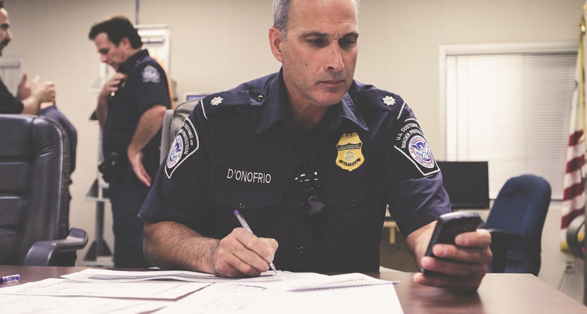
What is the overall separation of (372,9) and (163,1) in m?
1.97

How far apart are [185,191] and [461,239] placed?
0.67m

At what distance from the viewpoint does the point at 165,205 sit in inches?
44.9

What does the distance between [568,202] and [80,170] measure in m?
4.25

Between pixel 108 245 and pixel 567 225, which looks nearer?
pixel 567 225

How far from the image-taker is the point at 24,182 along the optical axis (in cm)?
136

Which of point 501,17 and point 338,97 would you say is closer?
point 338,97

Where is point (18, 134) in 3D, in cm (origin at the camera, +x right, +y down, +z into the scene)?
(-81, -7, 139)

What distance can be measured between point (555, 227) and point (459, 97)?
1361 millimetres

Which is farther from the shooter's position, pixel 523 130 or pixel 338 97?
pixel 523 130

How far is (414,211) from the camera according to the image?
1084 mm

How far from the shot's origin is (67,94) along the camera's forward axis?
15.1ft

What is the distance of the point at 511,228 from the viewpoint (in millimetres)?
2570

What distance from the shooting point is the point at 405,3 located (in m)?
4.23

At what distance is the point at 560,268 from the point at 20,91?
4109 millimetres

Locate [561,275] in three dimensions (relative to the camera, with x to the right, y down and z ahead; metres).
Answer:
(2.21, 0.97, 3.89)

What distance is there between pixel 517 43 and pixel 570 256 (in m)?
1.84

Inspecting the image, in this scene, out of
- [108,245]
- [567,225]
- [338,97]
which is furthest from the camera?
[108,245]

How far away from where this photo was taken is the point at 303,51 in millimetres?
1196

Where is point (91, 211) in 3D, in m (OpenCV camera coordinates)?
(-1.92, 0.52, 4.49)

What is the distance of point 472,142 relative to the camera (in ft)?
13.9

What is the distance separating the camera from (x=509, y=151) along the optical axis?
4.17 metres

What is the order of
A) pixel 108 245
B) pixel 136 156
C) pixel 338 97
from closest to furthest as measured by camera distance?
pixel 338 97 → pixel 136 156 → pixel 108 245
